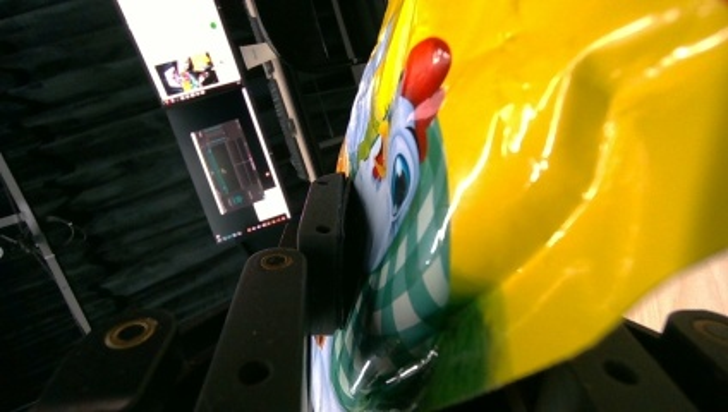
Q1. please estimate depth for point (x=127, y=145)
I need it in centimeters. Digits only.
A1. 194.3

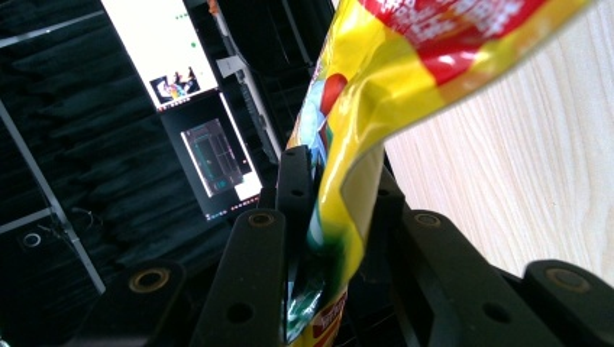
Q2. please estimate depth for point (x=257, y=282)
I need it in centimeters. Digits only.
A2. 5.7

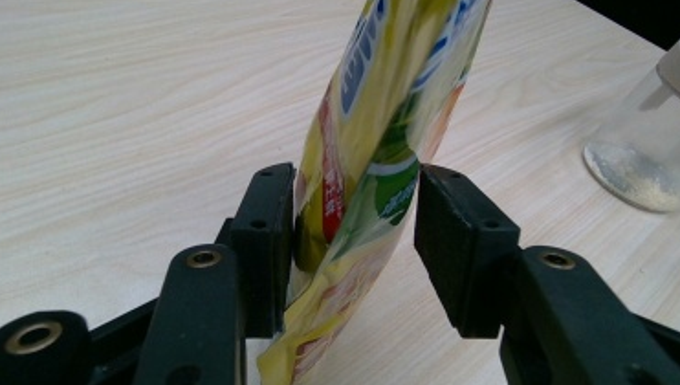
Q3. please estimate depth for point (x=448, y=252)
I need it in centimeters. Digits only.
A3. 9.0

